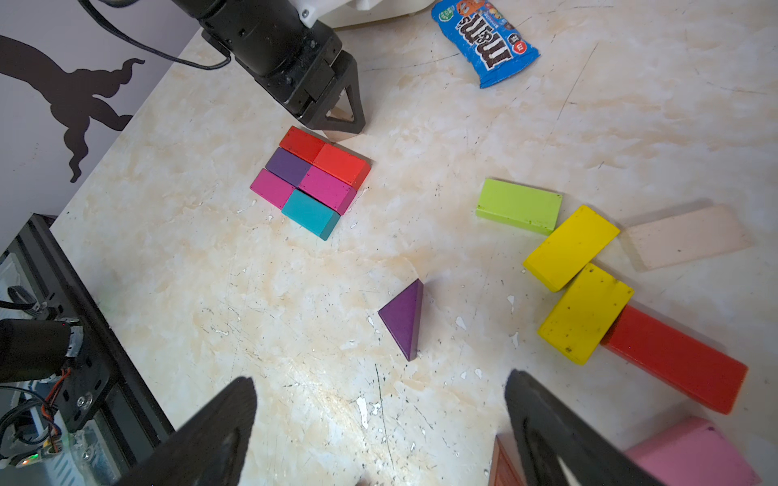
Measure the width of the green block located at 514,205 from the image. 3.3 cm.
